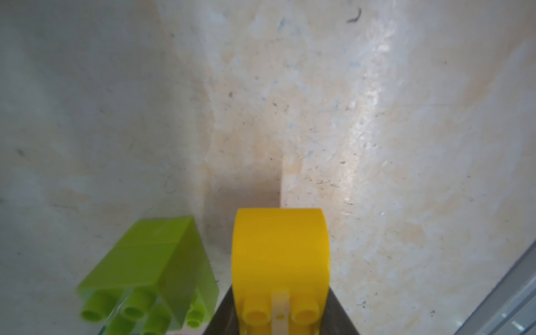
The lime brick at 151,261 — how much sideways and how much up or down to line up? left by 5.2 cm, up by 2.4 cm
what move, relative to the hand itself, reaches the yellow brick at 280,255 right by 0.2 cm, up by 3.4 cm, back by 1.4 cm
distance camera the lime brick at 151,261 around 7.8 cm
